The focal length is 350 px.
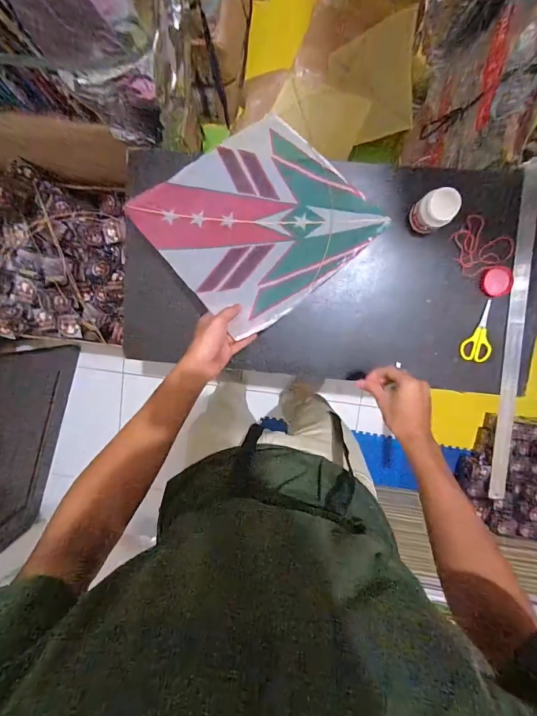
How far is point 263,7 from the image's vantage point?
1.275m

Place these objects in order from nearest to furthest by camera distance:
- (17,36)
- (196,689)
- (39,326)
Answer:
1. (196,689)
2. (17,36)
3. (39,326)

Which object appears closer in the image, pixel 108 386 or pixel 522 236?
pixel 522 236

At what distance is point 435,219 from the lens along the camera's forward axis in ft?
1.924

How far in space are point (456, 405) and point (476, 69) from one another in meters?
1.065

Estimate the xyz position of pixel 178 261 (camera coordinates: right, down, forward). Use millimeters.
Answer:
(-158, -167, 612)

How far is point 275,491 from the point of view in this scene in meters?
0.449

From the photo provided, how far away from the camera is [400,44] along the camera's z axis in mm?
1125

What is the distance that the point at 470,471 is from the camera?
1349 mm

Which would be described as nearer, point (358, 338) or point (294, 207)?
point (294, 207)

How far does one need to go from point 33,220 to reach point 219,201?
1.982 feet

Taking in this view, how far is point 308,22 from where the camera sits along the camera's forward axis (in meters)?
1.321

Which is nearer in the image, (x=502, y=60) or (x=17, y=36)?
(x=17, y=36)

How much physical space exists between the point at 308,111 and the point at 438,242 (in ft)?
3.064

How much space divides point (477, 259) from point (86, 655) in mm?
759

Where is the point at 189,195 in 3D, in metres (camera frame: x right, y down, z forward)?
(-0.143, -0.292, 0.638)

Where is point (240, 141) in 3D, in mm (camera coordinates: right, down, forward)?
(-52, -399, 658)

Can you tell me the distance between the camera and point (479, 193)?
0.644 metres

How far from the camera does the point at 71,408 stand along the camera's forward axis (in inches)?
59.64

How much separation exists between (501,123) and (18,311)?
1.247 meters

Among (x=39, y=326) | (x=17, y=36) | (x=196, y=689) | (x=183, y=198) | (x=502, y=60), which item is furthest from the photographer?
(x=39, y=326)

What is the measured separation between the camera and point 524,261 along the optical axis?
0.651 m

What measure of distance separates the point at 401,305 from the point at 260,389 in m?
0.847
